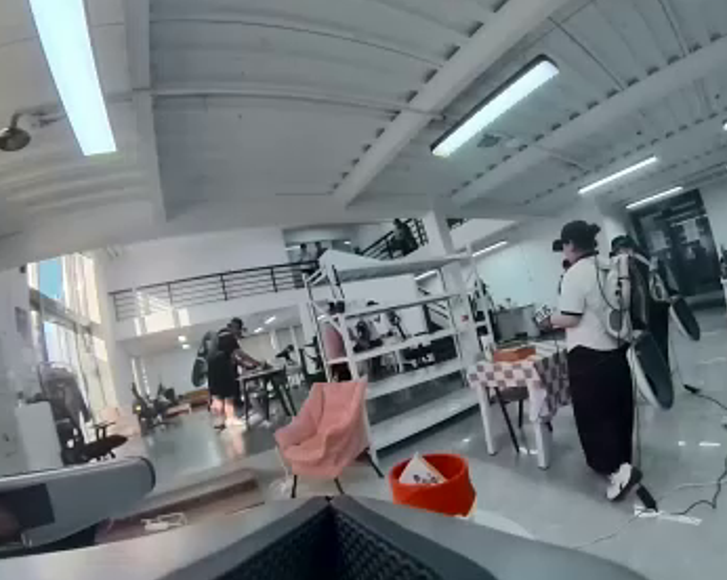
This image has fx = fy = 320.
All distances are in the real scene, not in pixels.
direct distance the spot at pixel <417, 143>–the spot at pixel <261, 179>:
1.52 m
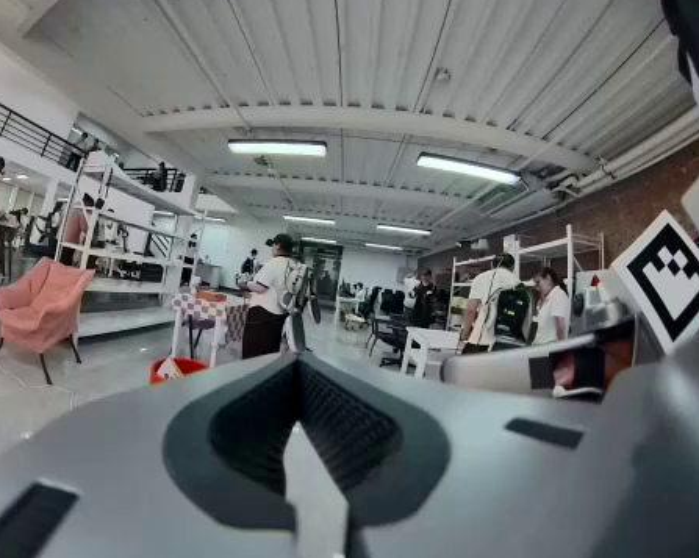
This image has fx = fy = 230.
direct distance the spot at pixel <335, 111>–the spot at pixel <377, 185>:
1.98 m
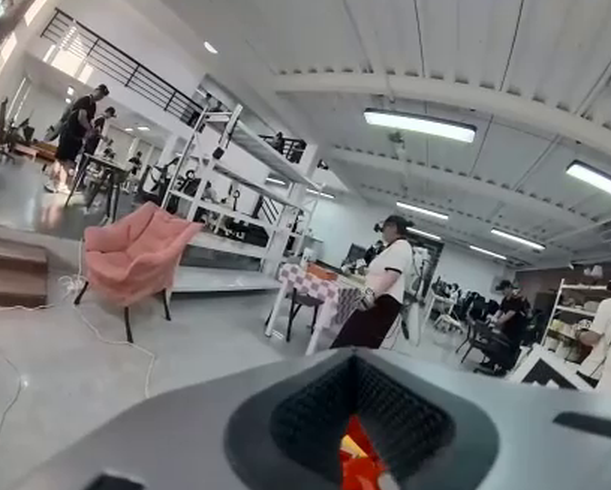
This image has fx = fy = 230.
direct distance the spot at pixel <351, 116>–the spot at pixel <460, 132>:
1.64 m
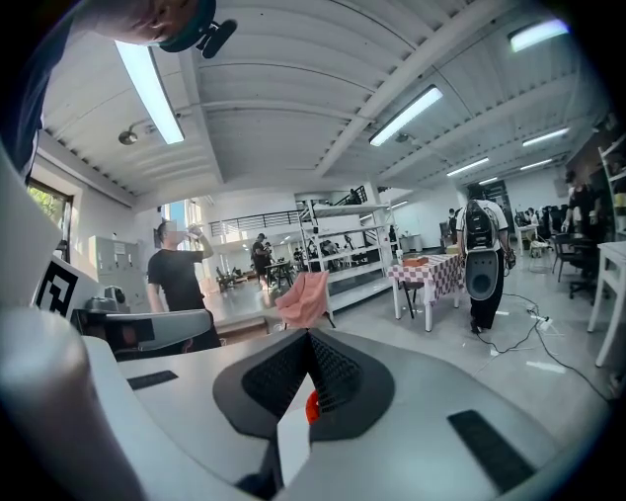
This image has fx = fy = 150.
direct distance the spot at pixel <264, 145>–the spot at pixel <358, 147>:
1.65 m
